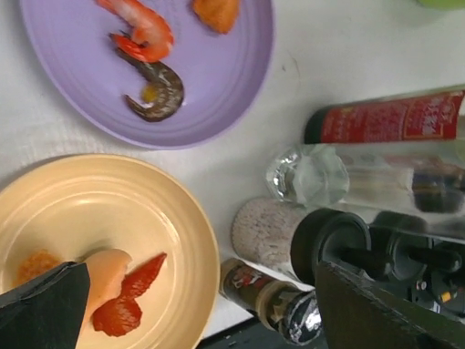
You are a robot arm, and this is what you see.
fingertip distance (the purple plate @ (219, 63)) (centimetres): 24
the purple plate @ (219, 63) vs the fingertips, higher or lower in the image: higher
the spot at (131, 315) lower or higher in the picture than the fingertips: lower
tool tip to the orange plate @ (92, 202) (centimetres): 18
